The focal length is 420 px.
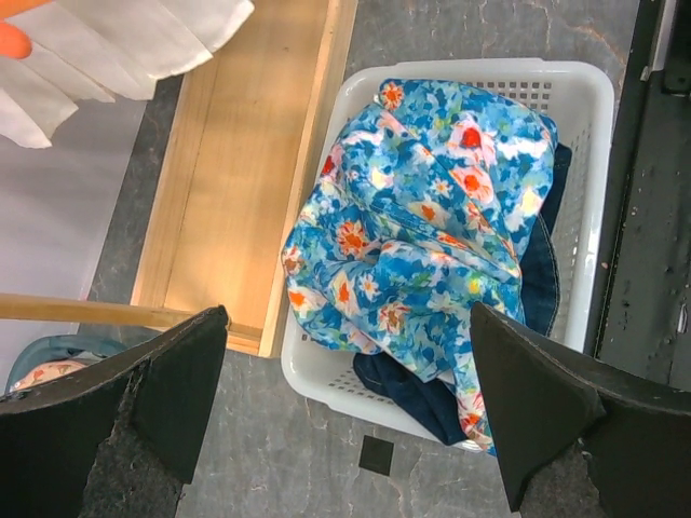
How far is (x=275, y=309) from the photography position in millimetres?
502

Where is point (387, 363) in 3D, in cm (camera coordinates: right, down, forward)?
(3.3, 9.4, 38.9)

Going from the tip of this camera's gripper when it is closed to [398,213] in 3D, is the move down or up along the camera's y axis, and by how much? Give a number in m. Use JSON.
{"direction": "up", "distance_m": 0.058}

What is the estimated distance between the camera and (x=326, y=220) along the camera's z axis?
409 mm

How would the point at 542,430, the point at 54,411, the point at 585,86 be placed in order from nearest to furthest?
the point at 54,411, the point at 542,430, the point at 585,86

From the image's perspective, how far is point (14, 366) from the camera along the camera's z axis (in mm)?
603

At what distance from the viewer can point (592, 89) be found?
1.202 feet

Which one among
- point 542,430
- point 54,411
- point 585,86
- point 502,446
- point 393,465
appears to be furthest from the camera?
point 393,465

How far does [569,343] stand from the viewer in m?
0.335

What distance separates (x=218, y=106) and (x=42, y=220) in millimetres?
313

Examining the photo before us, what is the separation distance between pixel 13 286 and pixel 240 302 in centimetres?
33.9

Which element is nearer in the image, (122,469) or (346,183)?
(122,469)

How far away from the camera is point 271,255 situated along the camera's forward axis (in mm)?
574

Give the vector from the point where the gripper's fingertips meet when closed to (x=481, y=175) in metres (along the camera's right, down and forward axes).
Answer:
(0.105, -0.086, 0.187)

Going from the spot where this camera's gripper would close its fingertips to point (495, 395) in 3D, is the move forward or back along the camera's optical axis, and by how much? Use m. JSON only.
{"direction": "back", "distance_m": 0.026}

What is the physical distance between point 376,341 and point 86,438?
27.5cm

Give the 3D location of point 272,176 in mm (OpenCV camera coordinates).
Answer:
(-111, -118, 595)

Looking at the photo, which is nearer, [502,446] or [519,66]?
[502,446]

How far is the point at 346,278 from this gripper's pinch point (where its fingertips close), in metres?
0.177

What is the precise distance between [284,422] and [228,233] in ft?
0.885

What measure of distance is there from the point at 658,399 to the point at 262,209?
1.838 feet

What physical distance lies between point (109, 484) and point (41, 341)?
65.8cm

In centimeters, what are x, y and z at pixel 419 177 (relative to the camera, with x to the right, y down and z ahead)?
(5.9, -7.2, 36.7)

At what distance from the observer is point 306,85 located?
0.600 metres

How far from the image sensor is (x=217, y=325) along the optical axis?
0.140 m

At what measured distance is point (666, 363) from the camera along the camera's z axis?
397mm
